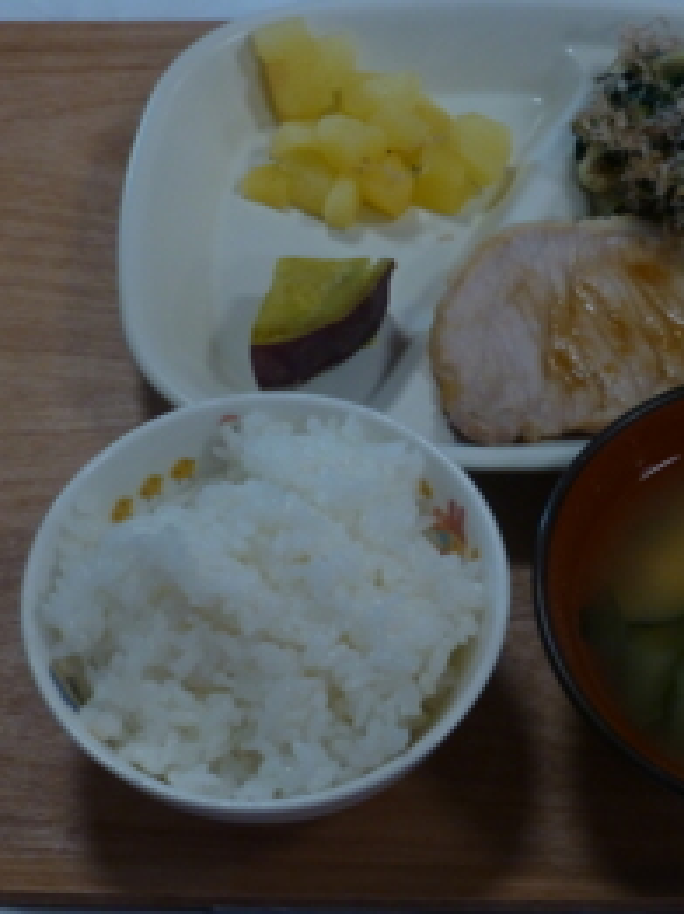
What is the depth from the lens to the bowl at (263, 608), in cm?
50.4
